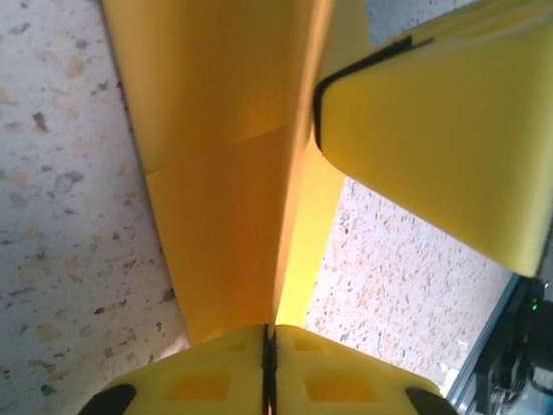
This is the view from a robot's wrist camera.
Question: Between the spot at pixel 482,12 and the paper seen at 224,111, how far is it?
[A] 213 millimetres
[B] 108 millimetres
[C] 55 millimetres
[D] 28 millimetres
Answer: C

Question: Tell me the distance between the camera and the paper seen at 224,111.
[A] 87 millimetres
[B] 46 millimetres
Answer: A

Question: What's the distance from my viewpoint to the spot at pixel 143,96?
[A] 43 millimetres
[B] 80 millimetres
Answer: B

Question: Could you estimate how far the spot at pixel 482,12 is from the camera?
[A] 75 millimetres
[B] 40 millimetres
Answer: A

